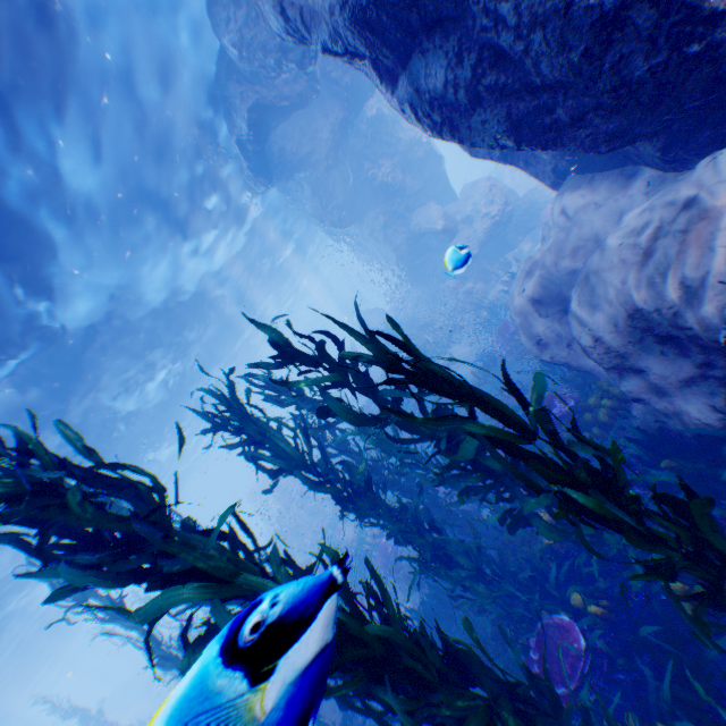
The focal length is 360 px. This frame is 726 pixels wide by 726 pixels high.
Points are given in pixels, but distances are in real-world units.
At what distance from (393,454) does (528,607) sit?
10.4ft

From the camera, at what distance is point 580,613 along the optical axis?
16.6ft

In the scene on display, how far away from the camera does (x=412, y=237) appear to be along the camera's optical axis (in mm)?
20594

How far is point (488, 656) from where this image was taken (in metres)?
2.93

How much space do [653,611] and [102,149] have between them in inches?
534

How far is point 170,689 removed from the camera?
32.7m

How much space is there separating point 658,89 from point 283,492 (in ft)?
78.9

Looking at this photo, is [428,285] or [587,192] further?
[428,285]

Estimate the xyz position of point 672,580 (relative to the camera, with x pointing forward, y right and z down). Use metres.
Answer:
(2.66, 2.26, 1.59)

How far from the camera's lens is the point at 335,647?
608mm

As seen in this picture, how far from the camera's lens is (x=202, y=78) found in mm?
10430

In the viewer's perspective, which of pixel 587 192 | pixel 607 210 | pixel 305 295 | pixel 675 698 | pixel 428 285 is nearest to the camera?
pixel 675 698

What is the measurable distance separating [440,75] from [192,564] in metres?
5.41

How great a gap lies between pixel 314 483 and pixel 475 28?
5690mm

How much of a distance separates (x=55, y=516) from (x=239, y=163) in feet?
51.9

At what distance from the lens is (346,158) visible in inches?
700

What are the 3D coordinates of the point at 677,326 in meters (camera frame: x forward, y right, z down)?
(3.77, 3.27, -0.38)

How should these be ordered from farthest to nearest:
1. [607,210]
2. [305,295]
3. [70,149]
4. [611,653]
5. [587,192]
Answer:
[305,295] → [70,149] → [587,192] → [607,210] → [611,653]

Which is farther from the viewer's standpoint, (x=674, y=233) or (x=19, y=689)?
(x=19, y=689)

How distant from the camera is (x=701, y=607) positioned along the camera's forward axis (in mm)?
2301

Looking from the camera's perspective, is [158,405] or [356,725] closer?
[356,725]

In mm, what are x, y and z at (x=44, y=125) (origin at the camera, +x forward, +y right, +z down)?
(7211, -6321, -4721)

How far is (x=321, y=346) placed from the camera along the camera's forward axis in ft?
11.4
